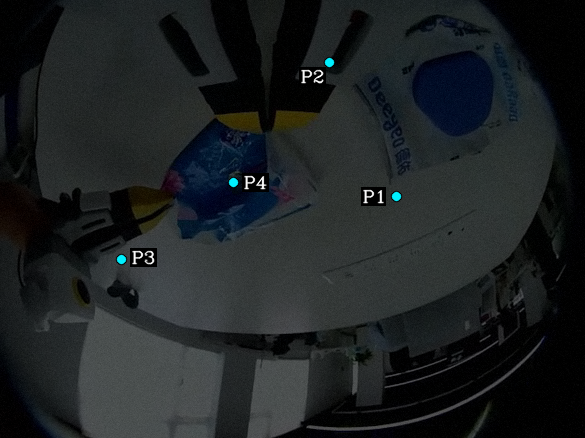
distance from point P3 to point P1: 59.5 centimeters
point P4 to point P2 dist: 11.6 centimeters
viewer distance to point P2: 5.3 centimeters
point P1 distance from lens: 18.1 centimeters
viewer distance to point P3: 38.5 centimeters
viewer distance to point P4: 15.1 centimeters
